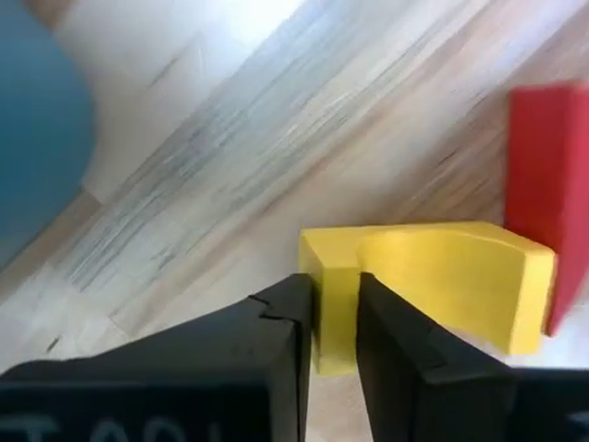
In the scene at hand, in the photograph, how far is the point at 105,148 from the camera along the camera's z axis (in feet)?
0.38

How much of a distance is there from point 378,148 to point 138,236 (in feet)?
0.25

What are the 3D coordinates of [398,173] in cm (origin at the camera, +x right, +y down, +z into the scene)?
(3.0, -1.4, 11.7)

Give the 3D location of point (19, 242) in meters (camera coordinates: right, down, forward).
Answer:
(-0.075, 0.006, 0.108)

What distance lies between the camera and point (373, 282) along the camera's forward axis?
98 millimetres

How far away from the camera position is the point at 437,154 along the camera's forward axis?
0.12 metres

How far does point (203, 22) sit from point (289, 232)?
0.06 meters

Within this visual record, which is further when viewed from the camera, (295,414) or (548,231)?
(548,231)

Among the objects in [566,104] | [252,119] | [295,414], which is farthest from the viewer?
[252,119]

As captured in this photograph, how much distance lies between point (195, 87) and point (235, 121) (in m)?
0.01

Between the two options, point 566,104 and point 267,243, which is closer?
point 566,104

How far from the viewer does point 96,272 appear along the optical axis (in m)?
0.12

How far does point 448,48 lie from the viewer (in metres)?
0.11

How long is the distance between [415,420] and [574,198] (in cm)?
6.6

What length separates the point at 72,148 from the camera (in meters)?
0.10

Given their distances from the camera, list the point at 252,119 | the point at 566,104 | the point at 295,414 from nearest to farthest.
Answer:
1. the point at 295,414
2. the point at 566,104
3. the point at 252,119

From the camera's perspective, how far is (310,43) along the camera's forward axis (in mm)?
108

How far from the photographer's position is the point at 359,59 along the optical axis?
0.11 metres

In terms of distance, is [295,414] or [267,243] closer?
[295,414]

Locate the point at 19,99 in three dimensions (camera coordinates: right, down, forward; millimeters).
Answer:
(-57, -25, 83)

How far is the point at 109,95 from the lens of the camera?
4.39 inches

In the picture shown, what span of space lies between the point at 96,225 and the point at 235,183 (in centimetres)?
4.5

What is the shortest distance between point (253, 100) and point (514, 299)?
8.6 cm
